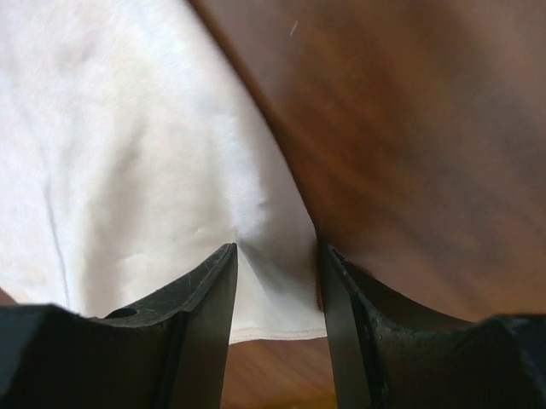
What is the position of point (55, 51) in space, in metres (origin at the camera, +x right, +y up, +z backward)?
(-0.086, 0.061, -0.127)

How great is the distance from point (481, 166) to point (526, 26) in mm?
43

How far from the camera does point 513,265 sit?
13.5cm

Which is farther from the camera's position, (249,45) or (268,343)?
(268,343)

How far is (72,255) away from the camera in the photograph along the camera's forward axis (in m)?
0.18

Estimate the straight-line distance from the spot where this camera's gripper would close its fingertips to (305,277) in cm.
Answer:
2.0

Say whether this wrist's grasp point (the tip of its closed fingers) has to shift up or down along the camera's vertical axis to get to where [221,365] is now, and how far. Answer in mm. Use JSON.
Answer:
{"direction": "down", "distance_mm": 34}

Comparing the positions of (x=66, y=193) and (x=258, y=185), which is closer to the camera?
(x=258, y=185)

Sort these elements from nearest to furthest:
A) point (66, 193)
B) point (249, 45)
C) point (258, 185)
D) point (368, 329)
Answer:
point (368, 329), point (249, 45), point (258, 185), point (66, 193)

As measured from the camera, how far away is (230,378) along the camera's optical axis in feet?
0.77

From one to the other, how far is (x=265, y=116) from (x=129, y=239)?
3.93 inches

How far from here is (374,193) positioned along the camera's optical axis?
0.13 metres

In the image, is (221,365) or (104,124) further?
(104,124)

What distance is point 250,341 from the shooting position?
204 millimetres

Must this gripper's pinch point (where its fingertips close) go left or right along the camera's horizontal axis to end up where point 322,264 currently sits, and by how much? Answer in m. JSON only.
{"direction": "right", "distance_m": 0.019}

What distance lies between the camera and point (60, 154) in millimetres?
154

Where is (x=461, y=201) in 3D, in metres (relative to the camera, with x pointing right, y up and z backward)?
(0.068, 0.003, -0.125)

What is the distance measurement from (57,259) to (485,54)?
22.6cm

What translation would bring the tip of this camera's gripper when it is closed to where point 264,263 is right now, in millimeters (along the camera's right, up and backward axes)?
(-5, -7, -6)

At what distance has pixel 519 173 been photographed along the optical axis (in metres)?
0.11

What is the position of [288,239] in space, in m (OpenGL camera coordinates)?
(0.004, -0.013, -0.146)

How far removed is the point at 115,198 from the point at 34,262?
0.10 m

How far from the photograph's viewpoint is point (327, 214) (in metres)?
0.14

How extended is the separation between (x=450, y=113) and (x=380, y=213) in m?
0.04

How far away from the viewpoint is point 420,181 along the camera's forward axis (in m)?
0.12

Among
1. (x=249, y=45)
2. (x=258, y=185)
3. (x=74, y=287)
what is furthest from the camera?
(x=74, y=287)
